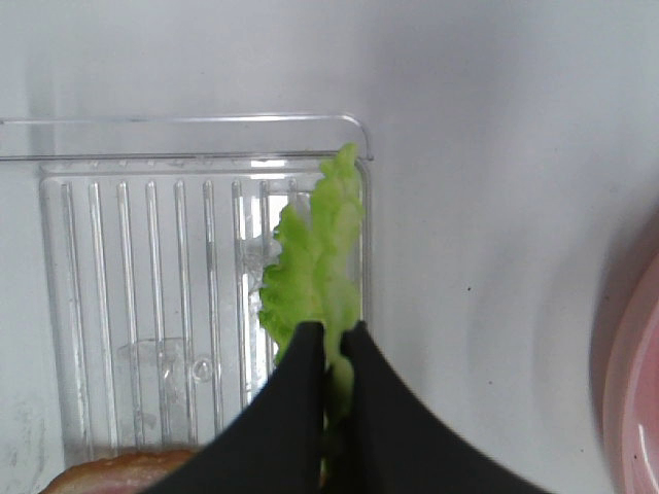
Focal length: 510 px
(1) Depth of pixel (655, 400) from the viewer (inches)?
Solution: Maybe 7.9 inches.
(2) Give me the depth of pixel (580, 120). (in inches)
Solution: The camera is 7.7 inches from pixel (580, 120).
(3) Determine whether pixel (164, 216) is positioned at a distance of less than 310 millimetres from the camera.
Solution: Yep.
